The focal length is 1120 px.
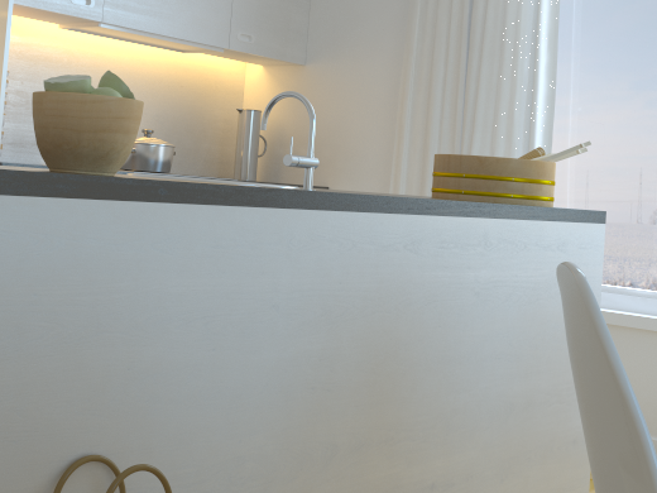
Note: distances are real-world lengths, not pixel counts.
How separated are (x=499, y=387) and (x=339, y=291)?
84 centimetres

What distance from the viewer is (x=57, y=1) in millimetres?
4237

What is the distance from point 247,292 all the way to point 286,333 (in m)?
0.16

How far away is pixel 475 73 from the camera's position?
493 cm

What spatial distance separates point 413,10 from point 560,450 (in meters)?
2.38

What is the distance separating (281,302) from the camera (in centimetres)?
229

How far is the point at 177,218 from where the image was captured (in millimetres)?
2012

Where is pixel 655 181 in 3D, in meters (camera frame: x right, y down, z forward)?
(1.33, -0.27, 4.69)

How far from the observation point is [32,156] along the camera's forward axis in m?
4.71

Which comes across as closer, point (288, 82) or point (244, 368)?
point (244, 368)

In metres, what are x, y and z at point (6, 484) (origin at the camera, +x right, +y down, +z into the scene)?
(-0.50, 0.37, 1.76)

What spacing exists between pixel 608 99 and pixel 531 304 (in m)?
1.84

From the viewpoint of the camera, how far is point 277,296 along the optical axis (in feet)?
7.47

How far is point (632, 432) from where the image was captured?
114 cm

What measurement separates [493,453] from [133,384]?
4.67 ft

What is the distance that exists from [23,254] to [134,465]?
38 cm

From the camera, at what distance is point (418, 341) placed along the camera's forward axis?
2751mm

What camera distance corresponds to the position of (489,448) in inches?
122

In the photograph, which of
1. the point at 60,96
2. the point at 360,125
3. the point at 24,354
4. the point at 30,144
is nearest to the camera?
the point at 24,354

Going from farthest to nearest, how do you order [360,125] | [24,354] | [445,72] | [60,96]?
1. [360,125]
2. [445,72]
3. [60,96]
4. [24,354]

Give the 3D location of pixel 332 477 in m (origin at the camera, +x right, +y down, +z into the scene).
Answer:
(0.01, 0.49, 2.50)

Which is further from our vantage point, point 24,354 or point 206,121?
point 206,121

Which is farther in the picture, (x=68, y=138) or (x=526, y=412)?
(x=526, y=412)
